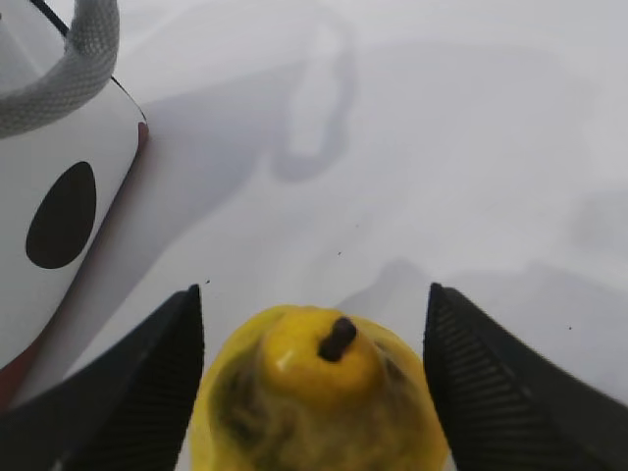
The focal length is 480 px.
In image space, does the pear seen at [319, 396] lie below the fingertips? yes
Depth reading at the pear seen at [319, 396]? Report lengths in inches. 3.6 inches
